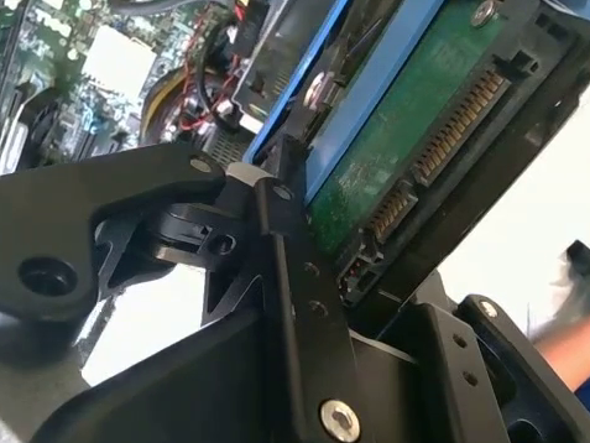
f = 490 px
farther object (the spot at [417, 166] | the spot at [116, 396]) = the spot at [417, 166]
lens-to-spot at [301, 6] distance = 235 mm
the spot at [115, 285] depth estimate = 99 mm
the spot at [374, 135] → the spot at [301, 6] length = 145 mm
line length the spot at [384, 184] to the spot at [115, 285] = 60 mm
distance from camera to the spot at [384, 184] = 107 mm
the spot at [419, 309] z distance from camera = 108 mm
